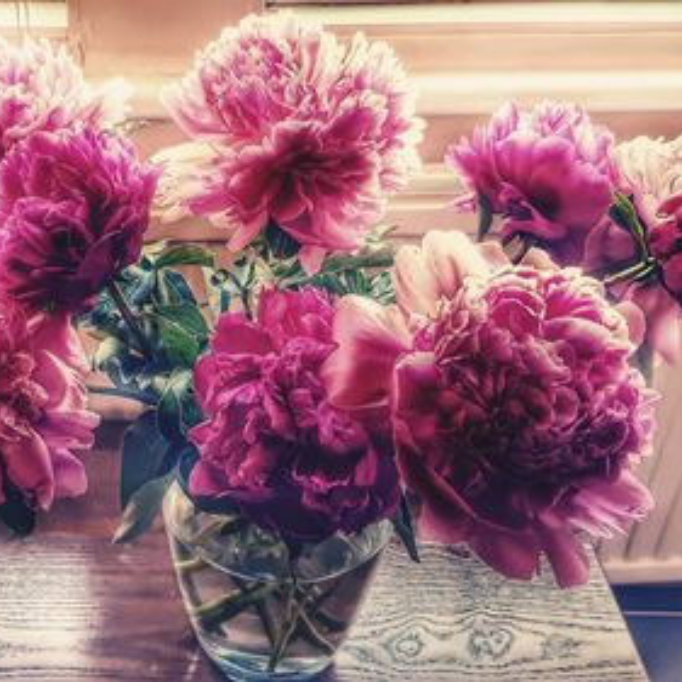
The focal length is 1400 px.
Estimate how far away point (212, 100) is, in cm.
63.5
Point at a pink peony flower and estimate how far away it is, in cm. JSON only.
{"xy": [506, 406], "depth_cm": 57.0}
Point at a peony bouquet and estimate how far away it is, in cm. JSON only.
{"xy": [299, 321], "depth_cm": 62.2}
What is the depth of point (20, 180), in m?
0.627
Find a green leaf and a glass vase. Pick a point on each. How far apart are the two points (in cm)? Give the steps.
Green leaf: pixel (141, 457), depth ≈ 72.4 cm
Glass vase: pixel (268, 590), depth ≈ 77.2 cm
Gap in the image plane ≈ 10.3 cm
Depth gap = 77.2 − 72.4 = 4.8 cm
Total distance = √(gap in the image plane² + depth gap²) = √(10.3² + 4.8²) = 11.4 cm
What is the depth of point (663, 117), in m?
1.018
